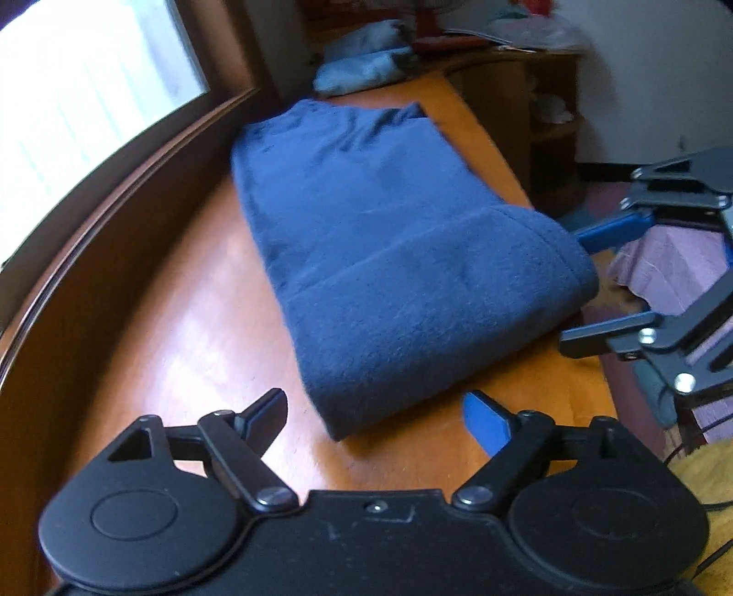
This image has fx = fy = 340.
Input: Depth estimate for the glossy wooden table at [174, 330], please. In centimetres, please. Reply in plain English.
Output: Measured from the camera, the glossy wooden table at [174, 330] is 27.1 centimeters away.
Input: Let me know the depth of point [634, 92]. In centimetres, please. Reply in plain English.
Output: From where the picture was taken, point [634, 92] is about 122.6 centimeters away.
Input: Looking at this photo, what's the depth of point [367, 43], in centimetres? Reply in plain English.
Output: Point [367, 43] appears at a camera distance of 82.4 centimeters.
